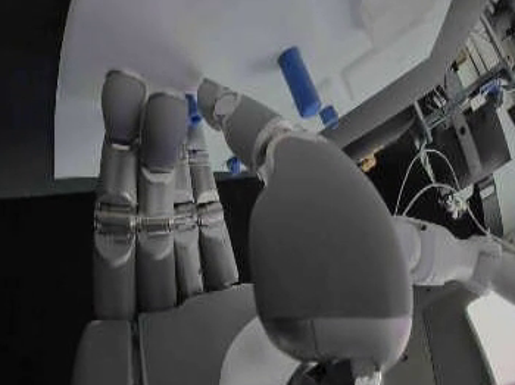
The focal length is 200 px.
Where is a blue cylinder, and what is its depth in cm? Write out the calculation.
Location: (299, 81)
Edge pixels: (286, 50), (313, 115)
Apparent size = sqrt((313 - 286)^2 + (115 - 50)^2) = 70 px
Real size: about 4.0 cm
Depth = focal length * real size / apparent size = 200 * 4.0 / 70 = 11.4 cm
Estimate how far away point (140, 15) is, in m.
0.073
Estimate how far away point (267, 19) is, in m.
0.104
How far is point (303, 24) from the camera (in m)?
0.115
